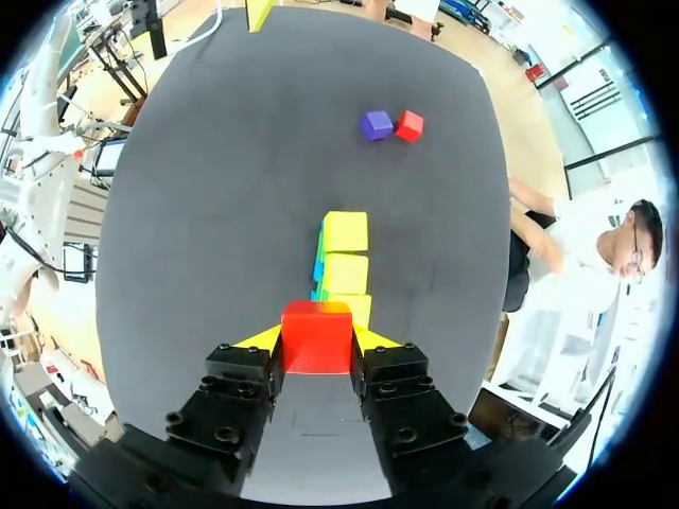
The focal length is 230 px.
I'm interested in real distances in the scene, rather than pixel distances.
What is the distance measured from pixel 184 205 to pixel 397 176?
10.84 inches

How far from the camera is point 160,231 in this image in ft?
0.752

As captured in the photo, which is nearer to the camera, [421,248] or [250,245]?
[250,245]

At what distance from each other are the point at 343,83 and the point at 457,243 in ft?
0.963

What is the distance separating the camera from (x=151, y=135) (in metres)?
0.231

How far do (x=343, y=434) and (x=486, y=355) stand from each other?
0.272 meters

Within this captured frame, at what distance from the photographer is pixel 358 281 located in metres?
0.170

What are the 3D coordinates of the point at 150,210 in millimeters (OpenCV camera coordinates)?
(-232, -48, 228)

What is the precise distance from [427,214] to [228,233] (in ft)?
0.825

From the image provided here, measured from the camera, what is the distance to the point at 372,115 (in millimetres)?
245

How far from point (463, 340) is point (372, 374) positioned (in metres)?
0.308

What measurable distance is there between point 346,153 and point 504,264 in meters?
0.320

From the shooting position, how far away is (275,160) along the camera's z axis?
25.5cm

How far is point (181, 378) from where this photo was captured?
0.721 ft

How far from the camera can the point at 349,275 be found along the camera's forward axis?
0.557 ft

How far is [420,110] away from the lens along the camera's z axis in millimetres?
289

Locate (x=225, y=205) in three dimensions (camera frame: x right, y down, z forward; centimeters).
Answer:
(-11.8, -4.9, 24.4)

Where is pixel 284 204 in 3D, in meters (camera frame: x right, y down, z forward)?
(-0.046, -0.049, 0.253)

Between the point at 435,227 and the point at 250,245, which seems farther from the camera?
the point at 435,227

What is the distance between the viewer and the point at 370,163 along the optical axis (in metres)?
0.271

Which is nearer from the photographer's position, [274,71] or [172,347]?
[172,347]
